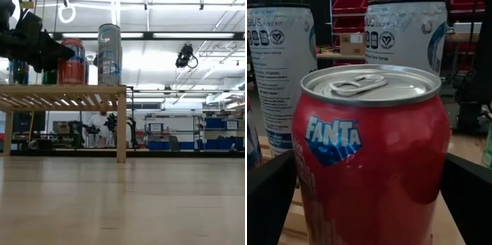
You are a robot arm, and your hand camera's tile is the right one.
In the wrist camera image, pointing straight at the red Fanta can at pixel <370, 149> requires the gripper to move up.
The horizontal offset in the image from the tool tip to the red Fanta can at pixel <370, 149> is 4 mm to the left.
